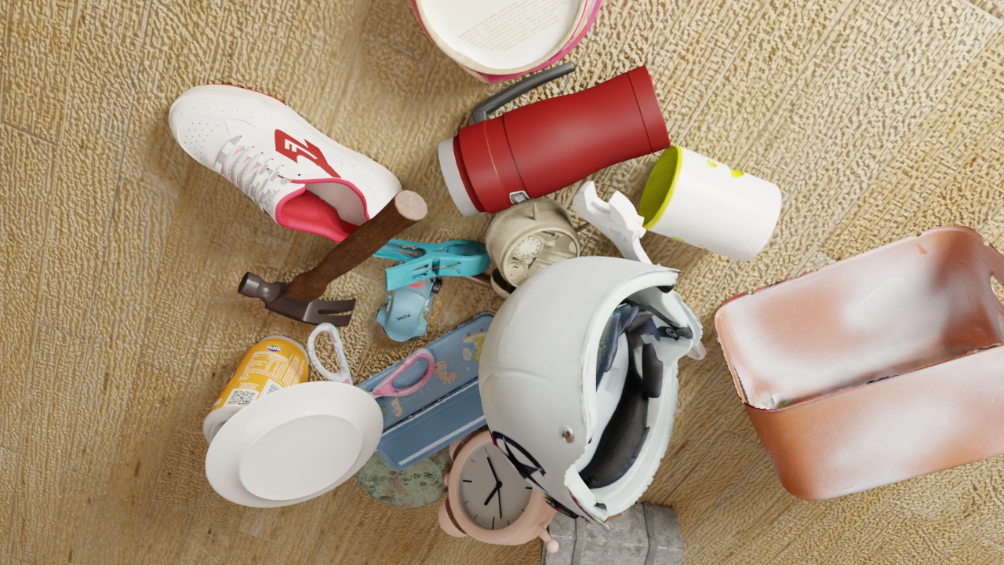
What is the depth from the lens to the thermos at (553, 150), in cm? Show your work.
Opposite edges: (445, 182), (659, 106)
Real size parallel to the image plane ≈ 20.9 cm
Apparent size = √((659 - 445)² + (182 - 106)²) = 227 px
Focal length ≈ 720 px
Depth = focal length · real size / apparent size = 720 · 20.9 / 227 = 66.3 cm
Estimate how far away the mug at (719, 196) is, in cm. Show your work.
Opposite edges: (646, 181), (774, 229)
Real size parallel to the image plane ≈ 13.0 cm
Apparent size = √((774 - 646)² + (229 - 181)²) = 137 px
Depth = focal length · real size / apparent size = 720 · 13.0 / 137 = 68.3 cm
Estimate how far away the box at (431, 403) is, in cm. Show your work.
Opposite edges: (491, 313), (393, 468)
Real size parallel to the image plane ≈ 21.3 cm
Apparent size = √((491 - 393)² + (468 - 313)²) = 183 px
Depth = focal length · real size / apparent size = 720 · 21.3 / 183 = 83.8 cm
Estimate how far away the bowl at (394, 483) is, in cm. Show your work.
Opposite edges: (356, 475), (449, 466)
Real size parallel to the image plane ≈ 12.1 cm
Apparent size = √((449 - 356)² + (475 - 466)²) = 93 px
Depth = focal length · real size / apparent size = 720 · 12.1 / 93 = 93.7 cm
